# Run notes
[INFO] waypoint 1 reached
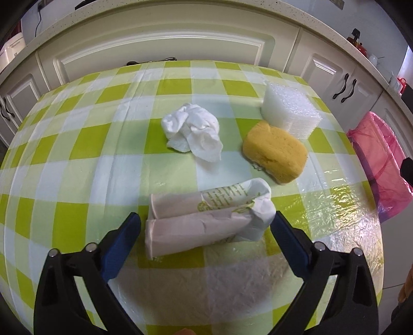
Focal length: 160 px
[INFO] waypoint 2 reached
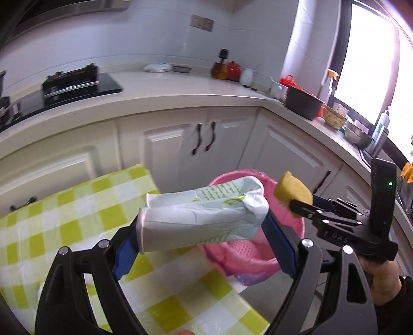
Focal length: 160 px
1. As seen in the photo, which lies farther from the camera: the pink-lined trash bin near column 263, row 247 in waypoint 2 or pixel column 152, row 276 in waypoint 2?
pink-lined trash bin near column 263, row 247 in waypoint 2
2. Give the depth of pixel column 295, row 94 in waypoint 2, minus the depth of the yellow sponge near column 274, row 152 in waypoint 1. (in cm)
38
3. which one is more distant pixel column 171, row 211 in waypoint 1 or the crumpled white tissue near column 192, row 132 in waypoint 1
crumpled white tissue near column 192, row 132 in waypoint 1
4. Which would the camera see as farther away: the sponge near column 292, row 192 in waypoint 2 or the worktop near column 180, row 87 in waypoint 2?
worktop
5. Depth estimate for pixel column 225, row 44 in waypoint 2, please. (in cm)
89
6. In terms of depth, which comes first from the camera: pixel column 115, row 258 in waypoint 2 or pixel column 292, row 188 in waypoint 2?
pixel column 115, row 258 in waypoint 2
